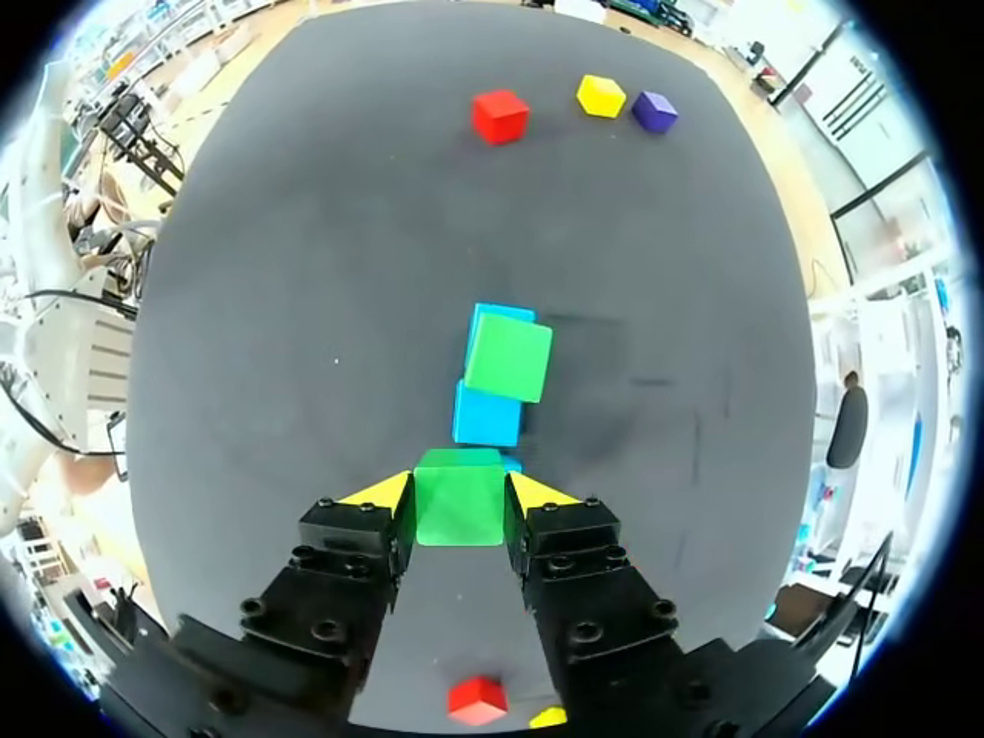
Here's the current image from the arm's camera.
Query: ok so the blue cube seen at (486, 418) and the red cube seen at (500, 114), which one is further away from the camera in this shot
Result: Farther: the red cube
Query: ok so the yellow cube seen at (600, 93) and the green cube seen at (511, 352), which one is further away from the camera in this shot
Result: Farther: the yellow cube
Query: How far off is the purple cube seen at (654, 111) from whoever took this picture? A rough figure will do.
Result: Estimated at 0.20m.
Query: open gripper how much for the green cube seen at (511, 352)? A rough figure will do.
Result: About 0.03m.
Query: How much distance lies between the purple cube seen at (654, 111) and the red cube seen at (500, 114), point to point? A rough figure will do.
Result: Close to 0.16m.
